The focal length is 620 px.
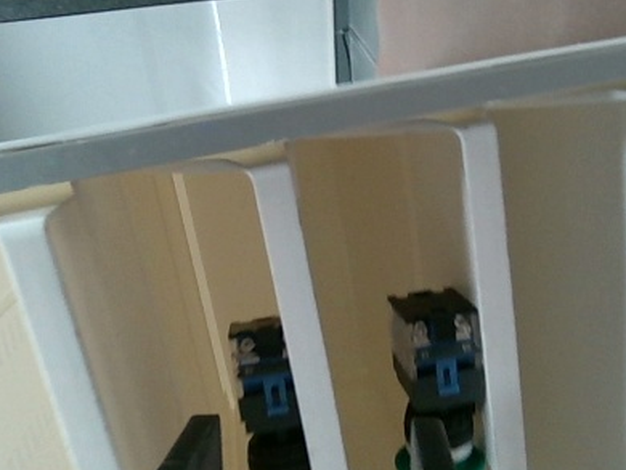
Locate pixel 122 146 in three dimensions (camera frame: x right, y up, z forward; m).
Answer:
(-0.053, 0.025, 0.177)

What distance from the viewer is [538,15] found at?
1.056ft

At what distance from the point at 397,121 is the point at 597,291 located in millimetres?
133

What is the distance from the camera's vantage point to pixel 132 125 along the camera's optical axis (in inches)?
7.05

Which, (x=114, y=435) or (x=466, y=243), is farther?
(x=466, y=243)

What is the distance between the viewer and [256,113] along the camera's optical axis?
18.0 cm

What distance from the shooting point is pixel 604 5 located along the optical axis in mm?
265

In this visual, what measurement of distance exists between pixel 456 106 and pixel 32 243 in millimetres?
126

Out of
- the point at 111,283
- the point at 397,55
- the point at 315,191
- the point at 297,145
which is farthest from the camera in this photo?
the point at 397,55

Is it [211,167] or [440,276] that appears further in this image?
[440,276]

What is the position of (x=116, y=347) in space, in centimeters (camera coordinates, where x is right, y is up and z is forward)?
(-6.2, -3.6, 20.0)

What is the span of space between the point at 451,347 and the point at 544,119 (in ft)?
0.324

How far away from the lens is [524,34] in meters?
0.341

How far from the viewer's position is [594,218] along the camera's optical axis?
0.824 feet

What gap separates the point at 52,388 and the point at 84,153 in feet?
0.213

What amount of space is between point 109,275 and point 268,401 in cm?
7.6

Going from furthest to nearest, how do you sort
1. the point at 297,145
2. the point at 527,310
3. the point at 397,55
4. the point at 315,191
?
the point at 397,55
the point at 527,310
the point at 315,191
the point at 297,145

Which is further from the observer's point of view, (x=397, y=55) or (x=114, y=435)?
(x=397, y=55)

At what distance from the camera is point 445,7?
17.72 inches

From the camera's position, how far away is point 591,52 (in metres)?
0.189

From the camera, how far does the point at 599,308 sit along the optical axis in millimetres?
260

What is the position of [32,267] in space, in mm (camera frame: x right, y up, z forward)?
(-73, -8, 167)

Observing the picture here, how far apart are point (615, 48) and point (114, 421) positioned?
19.0 centimetres
